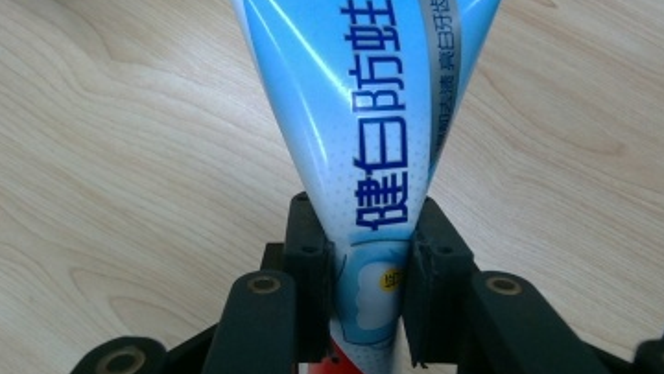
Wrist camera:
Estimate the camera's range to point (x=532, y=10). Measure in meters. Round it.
0.24 m
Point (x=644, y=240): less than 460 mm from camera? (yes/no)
yes
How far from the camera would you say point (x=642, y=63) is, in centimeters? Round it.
24 cm
